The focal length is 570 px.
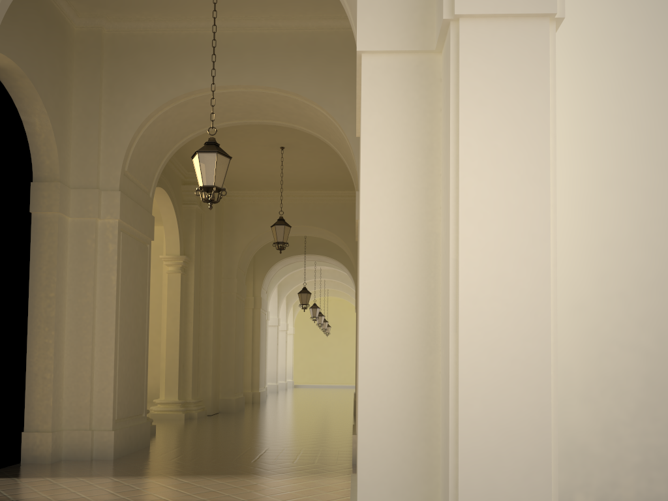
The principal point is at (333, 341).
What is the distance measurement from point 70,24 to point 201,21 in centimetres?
194

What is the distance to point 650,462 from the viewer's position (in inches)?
202

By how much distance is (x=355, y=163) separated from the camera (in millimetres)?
8496

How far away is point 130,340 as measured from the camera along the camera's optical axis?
9.08 m

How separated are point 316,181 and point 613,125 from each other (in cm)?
1144

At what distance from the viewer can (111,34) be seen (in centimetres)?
871

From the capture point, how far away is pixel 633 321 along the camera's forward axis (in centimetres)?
519

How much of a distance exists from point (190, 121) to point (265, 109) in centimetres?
126

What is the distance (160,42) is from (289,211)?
857 centimetres

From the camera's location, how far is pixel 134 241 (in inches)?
363

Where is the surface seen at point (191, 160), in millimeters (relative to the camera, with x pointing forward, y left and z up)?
(14488, 3615, 4603)

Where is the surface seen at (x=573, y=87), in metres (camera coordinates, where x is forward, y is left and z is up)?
(5.30, -2.22, 2.36)

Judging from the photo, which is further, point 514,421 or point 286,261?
point 286,261

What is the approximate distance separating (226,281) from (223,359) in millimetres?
2337

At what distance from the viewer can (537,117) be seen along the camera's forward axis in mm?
3491

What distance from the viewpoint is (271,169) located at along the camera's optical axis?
15085 mm

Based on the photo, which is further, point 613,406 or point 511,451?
point 613,406

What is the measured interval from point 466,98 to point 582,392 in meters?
2.94

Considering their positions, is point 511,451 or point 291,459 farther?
point 291,459

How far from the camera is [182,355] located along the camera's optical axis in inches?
601

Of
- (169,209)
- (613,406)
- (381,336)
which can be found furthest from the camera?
(169,209)

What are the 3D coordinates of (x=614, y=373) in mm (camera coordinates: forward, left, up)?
(5170, -2536, -288)

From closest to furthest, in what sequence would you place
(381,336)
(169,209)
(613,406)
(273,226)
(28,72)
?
(381,336)
(613,406)
(28,72)
(273,226)
(169,209)
